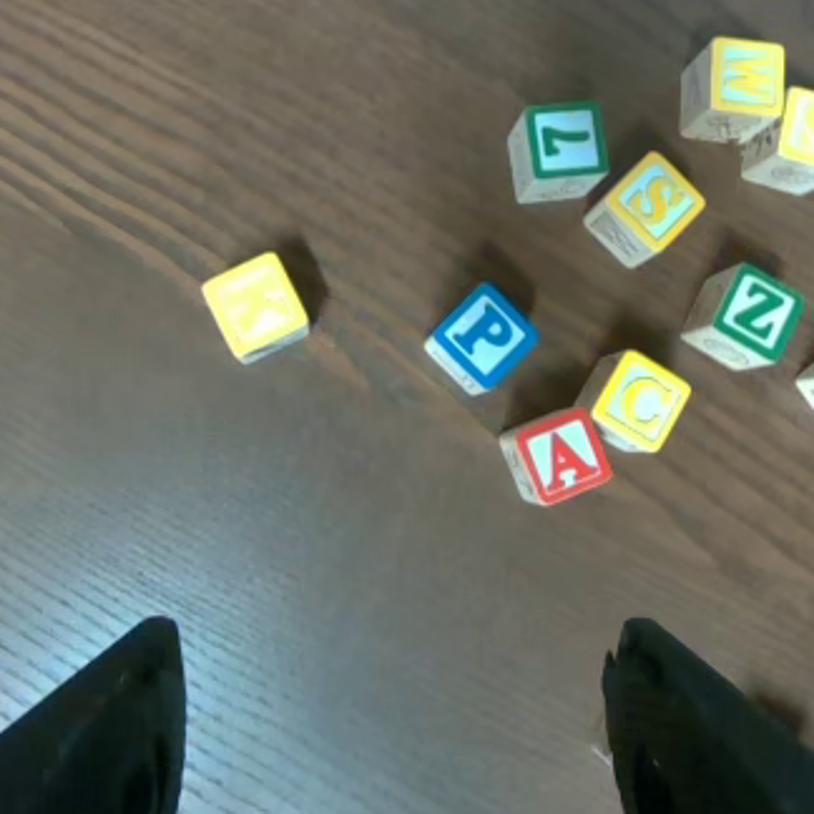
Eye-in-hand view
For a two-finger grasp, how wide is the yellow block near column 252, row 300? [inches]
About 1.2 in across.

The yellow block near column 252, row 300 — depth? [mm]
It's about 302 mm away.

